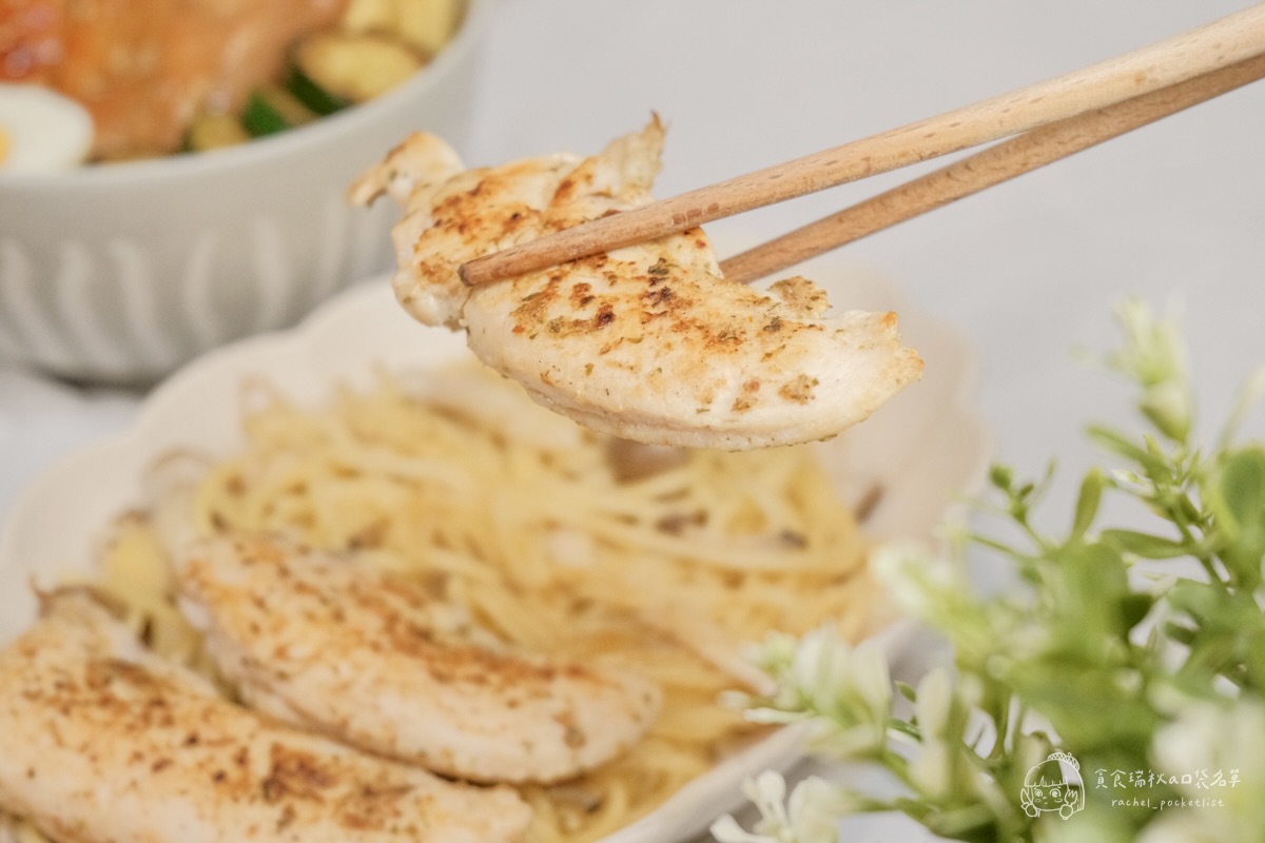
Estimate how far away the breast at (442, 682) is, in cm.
50.0
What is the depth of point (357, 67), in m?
0.62
